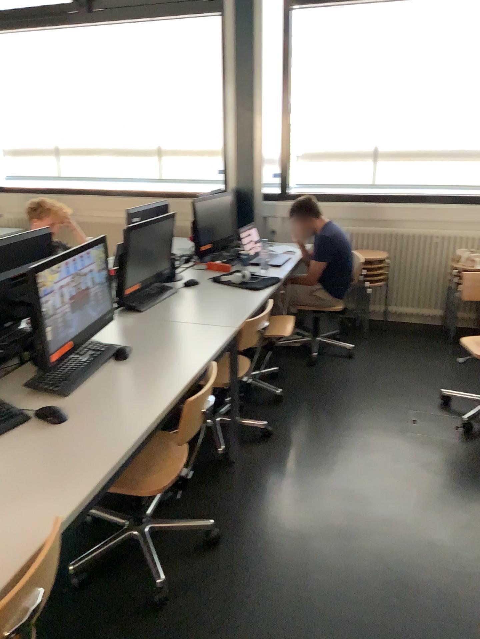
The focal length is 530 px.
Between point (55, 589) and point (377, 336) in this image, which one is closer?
point (55, 589)

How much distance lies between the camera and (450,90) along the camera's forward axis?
14.1 feet

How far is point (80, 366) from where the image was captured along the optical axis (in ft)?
6.79

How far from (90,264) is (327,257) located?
1988 mm

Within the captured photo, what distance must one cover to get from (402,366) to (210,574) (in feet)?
7.70

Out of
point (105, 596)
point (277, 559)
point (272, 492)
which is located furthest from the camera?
point (272, 492)

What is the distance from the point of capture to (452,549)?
2.15m

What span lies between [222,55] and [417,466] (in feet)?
11.1

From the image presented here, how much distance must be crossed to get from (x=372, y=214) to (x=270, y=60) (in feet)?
5.03

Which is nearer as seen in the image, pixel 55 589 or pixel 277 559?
pixel 55 589

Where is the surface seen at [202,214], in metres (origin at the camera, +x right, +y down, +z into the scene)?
(-0.26, -0.70, 3.80)

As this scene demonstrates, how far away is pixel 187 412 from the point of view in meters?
2.90

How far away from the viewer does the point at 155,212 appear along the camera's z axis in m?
2.82

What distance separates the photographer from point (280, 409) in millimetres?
3283

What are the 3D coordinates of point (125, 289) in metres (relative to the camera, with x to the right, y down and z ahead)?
(-0.61, -0.12, 2.85)

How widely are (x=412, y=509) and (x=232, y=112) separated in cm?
329

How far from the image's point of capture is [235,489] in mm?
2523

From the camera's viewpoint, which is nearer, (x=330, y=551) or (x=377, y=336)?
(x=330, y=551)

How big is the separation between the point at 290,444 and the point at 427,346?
1.87 m

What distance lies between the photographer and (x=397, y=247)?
458cm

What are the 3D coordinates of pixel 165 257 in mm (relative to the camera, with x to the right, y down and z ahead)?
(-408, -306, 2939)

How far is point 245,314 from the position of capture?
2.71 metres

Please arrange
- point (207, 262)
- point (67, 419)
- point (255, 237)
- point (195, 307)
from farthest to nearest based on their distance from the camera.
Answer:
1. point (255, 237)
2. point (207, 262)
3. point (195, 307)
4. point (67, 419)
